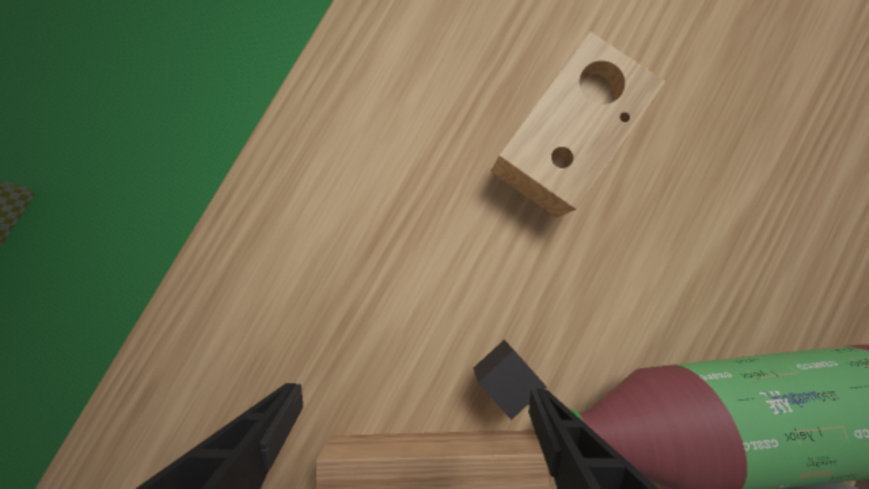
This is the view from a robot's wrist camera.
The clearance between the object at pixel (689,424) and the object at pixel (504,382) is 14mm.
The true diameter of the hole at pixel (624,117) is 7mm.
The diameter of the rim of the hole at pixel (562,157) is 15mm.
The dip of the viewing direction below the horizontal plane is 86 degrees.
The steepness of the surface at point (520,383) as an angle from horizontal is 0 degrees.
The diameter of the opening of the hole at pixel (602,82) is 31mm.
